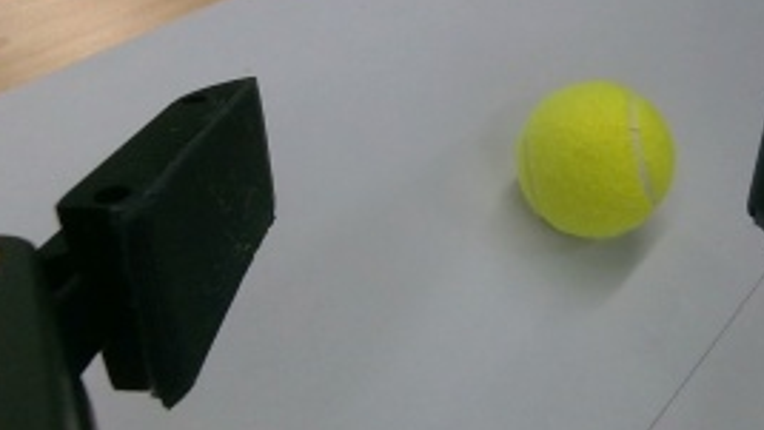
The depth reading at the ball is 9.3 in.
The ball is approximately 2.5 in in width.
